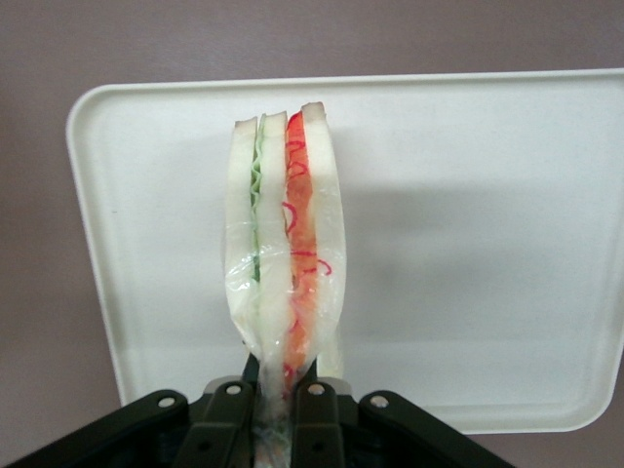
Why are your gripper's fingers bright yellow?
They aren't yellow; they're black.
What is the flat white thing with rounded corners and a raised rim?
A white tray.
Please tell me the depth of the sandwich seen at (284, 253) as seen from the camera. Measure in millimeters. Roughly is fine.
That's 148 mm.
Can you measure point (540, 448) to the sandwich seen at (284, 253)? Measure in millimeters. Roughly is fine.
Looks like 313 mm.
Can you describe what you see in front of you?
My black gripper is at a sandwich wrapped in clear plastic, with white bread and green and orange-red fillings showing. Behind it is a white tray with rounded corners, resting on a plain brownish-grey surface.
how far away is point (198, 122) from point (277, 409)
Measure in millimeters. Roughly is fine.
Close to 187 mm.
